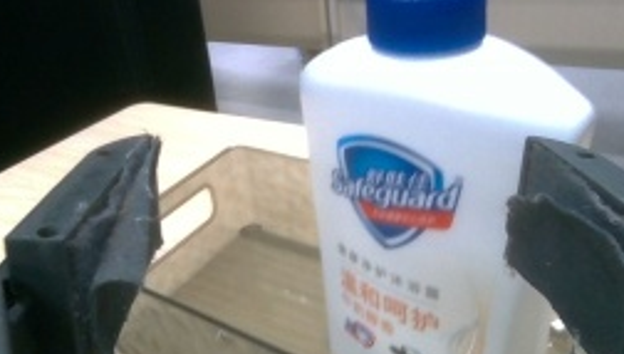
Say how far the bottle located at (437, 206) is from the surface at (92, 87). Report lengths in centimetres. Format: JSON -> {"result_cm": 157.1}
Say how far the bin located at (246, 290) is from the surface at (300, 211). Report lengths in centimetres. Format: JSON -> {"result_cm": 7.3}
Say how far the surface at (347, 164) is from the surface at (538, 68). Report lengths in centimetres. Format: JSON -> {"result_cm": 6.6}
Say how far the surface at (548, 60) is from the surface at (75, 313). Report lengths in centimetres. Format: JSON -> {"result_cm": 167.7}
